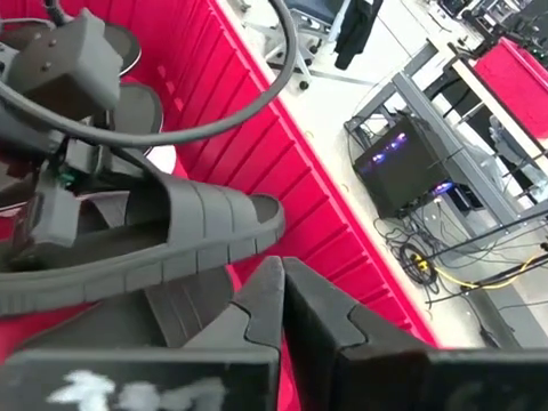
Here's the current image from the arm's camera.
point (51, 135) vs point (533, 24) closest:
point (51, 135)
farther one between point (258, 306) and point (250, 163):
point (250, 163)
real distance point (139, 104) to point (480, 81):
233.8 centimeters
